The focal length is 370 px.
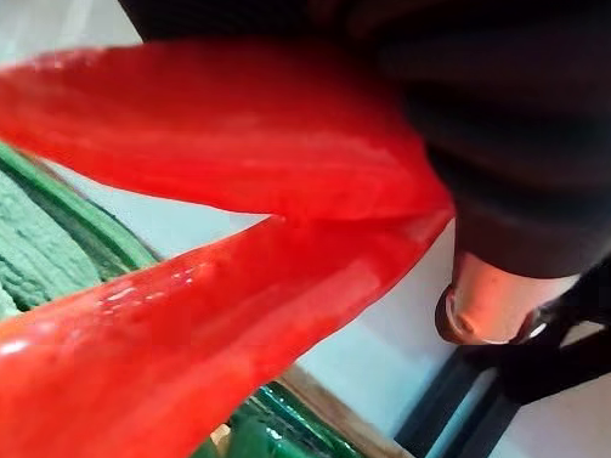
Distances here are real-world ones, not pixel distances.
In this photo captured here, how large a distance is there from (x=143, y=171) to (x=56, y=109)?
0.058ft

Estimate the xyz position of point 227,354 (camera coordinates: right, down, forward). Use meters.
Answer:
(-0.018, 0.029, 0.085)

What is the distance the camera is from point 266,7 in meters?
0.07

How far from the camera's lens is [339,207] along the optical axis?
0.08m

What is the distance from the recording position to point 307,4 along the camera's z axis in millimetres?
66

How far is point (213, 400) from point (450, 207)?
0.228 ft

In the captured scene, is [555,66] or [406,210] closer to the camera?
[555,66]

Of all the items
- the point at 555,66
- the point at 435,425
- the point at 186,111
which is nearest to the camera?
the point at 555,66

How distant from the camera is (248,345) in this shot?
0.283ft

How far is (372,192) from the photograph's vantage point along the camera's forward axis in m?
0.08

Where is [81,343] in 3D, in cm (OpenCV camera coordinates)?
(-4.9, 2.5, 8.1)

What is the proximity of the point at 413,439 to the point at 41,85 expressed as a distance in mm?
668

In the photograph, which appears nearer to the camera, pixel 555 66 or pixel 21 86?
pixel 555 66

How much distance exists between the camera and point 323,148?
0.235 feet

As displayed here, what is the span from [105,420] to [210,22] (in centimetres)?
8.2

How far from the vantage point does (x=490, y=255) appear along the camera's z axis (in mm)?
78

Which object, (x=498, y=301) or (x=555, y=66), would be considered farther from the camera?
(x=498, y=301)

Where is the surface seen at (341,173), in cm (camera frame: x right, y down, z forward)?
(0.7, -1.1, 7.4)

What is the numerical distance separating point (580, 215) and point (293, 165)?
5.0cm

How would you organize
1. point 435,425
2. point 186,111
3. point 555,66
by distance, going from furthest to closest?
point 435,425
point 186,111
point 555,66

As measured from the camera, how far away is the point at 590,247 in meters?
0.07

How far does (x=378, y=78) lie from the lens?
72mm
